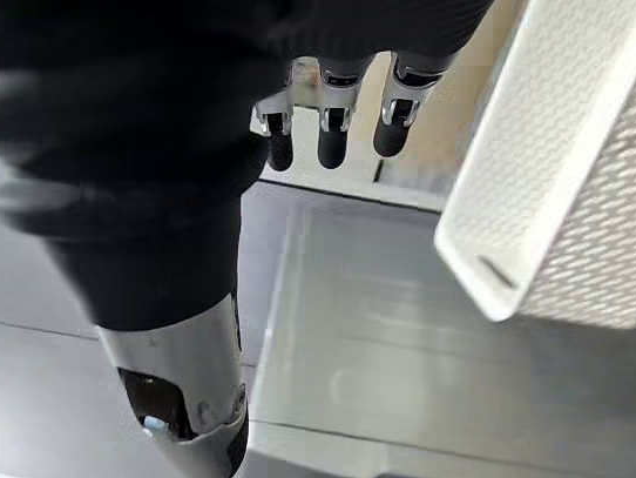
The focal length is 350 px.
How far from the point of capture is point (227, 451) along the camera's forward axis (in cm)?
7.6

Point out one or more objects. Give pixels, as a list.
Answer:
- basket [587,152]

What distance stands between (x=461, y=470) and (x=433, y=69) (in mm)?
360

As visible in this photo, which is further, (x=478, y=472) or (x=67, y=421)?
(x=67, y=421)

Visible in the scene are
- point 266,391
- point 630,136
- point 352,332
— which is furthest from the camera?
point 352,332

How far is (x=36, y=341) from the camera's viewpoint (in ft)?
2.95

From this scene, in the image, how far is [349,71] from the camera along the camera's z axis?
116 mm

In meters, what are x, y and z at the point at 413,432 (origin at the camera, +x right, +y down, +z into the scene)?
(0.096, 0.195, 0.360)

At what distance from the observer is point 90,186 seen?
4.6 centimetres

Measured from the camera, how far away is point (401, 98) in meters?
0.14

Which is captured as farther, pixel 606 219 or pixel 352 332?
pixel 352 332

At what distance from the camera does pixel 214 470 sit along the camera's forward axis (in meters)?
0.08

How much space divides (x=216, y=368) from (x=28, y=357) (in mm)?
1205

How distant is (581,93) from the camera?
471mm

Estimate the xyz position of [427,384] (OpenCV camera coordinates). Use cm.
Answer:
(12.5, 16.7, 41.3)

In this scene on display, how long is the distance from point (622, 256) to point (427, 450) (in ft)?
0.83

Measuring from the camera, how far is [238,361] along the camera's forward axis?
2.90 inches

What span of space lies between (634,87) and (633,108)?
16 millimetres
